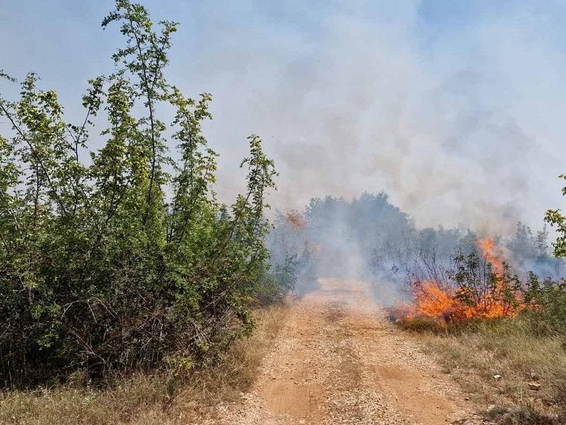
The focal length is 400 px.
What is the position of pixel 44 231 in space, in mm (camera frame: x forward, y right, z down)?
(7630, -4360, 362)

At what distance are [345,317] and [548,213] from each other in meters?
11.9

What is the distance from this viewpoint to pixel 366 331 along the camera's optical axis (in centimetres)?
1380

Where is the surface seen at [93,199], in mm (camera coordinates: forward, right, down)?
(7592, -3468, -224)

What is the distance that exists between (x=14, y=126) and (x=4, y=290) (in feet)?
9.41

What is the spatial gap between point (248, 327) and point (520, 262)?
2376cm

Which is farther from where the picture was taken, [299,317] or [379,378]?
[299,317]

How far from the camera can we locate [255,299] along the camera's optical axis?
18.5 metres

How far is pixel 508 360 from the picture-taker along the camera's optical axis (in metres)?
8.66

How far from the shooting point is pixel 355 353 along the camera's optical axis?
1072 centimetres

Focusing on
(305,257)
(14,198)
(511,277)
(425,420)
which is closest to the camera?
(425,420)

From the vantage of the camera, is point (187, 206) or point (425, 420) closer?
point (425, 420)

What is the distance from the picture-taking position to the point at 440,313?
1366 centimetres

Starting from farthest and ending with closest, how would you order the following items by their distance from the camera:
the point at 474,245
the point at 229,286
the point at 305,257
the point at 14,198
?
the point at 305,257
the point at 474,245
the point at 229,286
the point at 14,198

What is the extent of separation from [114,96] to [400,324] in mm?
12010

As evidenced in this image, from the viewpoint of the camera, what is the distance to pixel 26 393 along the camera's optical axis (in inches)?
272

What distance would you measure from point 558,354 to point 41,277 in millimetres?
10629

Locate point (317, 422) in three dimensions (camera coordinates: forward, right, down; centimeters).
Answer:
(649, 60, 355)

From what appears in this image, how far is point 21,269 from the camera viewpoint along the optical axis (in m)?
7.20

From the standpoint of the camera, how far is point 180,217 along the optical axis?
27.4ft

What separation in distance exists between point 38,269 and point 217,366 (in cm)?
387

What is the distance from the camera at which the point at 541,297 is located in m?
12.3

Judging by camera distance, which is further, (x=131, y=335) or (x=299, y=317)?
(x=299, y=317)
